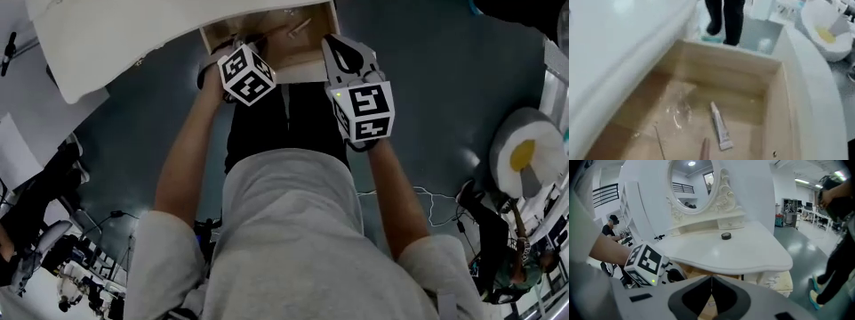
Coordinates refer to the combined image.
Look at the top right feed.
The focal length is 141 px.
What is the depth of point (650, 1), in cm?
13.8
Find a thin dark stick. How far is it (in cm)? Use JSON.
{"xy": [661, 147], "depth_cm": 19.5}
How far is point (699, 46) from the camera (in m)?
0.209
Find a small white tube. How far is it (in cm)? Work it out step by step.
Location: (721, 127)
Endpoints: (711, 103), (727, 150)
Size in the image = √((727 − 711)² + (150 − 103)²) = 50 px
Real size ≈ 7.7 cm
Distance = focal length × real size / size in the image = 141 × 7.7 / 50 = 21.7 cm
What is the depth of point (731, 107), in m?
0.230
